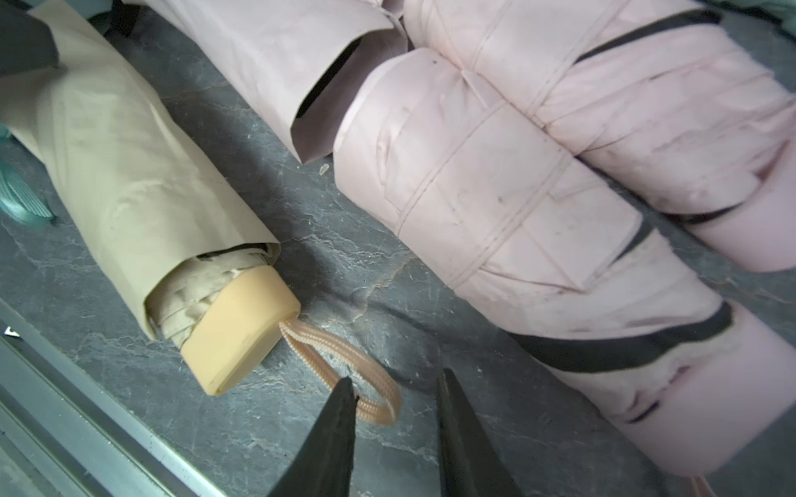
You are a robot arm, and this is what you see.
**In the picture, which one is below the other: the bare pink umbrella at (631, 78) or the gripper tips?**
In the picture, the gripper tips are below the bare pink umbrella at (631, 78).

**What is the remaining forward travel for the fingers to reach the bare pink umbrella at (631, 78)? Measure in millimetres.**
Roughly 41 millimetres ahead of the tips.

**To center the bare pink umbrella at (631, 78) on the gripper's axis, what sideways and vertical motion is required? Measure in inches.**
You'd move 3.0 inches to the right and 3.6 inches up.

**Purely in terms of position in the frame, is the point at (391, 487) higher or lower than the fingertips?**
The point at (391, 487) is lower in the frame.

